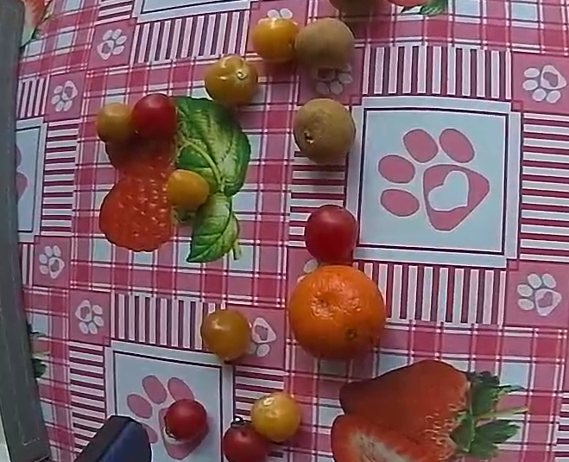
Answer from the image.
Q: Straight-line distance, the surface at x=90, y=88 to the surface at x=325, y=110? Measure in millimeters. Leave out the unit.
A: 147
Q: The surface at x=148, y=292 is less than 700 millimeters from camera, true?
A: yes
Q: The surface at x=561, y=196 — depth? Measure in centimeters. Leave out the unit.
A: 20.7
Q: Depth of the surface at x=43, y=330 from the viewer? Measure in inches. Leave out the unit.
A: 11.2
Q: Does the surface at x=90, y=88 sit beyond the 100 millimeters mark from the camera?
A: yes
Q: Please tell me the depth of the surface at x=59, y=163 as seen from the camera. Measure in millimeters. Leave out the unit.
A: 286
